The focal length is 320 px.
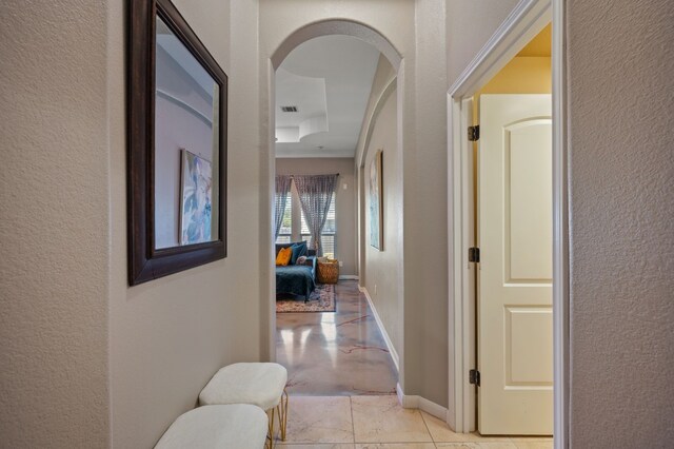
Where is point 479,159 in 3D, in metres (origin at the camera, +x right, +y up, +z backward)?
(0.82, 0.37, -1.87)

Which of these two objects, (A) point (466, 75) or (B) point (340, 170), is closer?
(A) point (466, 75)

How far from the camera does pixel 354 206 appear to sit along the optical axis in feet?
25.0

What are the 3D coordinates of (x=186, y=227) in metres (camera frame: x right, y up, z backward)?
(-0.61, -0.01, -1.33)

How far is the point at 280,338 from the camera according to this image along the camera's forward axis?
3596 millimetres

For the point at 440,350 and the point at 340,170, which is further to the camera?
the point at 340,170

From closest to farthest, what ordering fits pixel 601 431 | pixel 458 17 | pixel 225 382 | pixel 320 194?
pixel 601 431, pixel 225 382, pixel 458 17, pixel 320 194

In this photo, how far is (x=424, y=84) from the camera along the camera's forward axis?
2090 millimetres

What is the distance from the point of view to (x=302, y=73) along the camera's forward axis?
3680 mm

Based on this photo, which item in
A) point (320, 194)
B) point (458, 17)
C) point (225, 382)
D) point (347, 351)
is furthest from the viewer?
point (320, 194)

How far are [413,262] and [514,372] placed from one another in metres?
0.84

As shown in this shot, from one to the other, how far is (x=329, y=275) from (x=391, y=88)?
450cm

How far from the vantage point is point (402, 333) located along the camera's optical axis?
7.05 feet

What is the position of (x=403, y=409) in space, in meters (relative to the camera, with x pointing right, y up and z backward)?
(0.44, -1.22, -2.14)

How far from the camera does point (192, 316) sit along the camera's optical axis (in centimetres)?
142

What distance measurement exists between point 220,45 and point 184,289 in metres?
1.31

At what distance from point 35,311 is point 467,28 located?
2.12 meters

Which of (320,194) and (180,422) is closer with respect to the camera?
(180,422)

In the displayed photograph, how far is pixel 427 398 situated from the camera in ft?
6.87

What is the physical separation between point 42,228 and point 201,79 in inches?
39.1

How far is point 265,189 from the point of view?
2.05m

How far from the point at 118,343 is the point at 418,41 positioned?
226cm

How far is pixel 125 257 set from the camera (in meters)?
0.96
